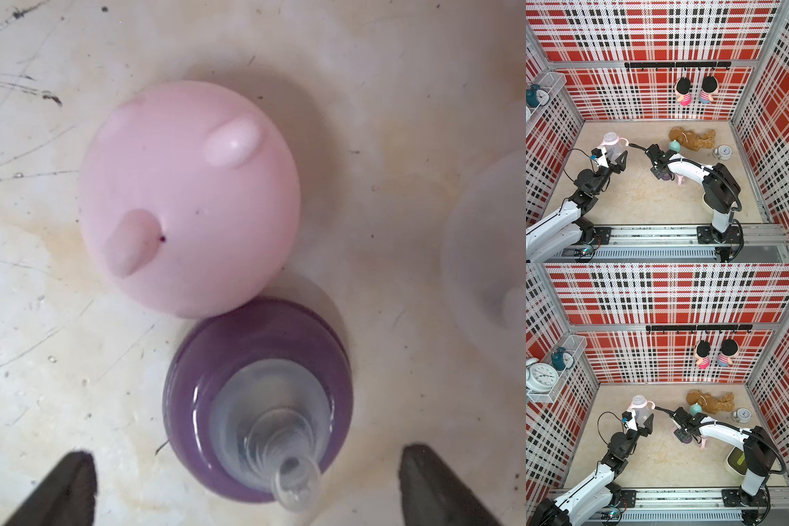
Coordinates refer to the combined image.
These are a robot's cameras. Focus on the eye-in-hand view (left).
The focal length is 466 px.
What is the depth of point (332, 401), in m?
0.16
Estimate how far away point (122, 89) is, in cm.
15.5
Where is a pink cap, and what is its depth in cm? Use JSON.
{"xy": [185, 198], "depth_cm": 11.3}
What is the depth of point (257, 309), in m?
0.16
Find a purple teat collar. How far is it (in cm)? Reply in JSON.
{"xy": [198, 392], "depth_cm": 15.1}
